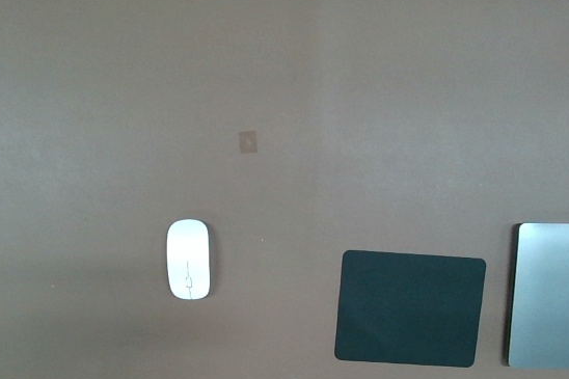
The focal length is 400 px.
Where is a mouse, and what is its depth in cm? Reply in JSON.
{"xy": [188, 259], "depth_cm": 55.9}
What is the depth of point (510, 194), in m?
0.559
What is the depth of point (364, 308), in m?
0.580
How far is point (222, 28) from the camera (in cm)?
52.9
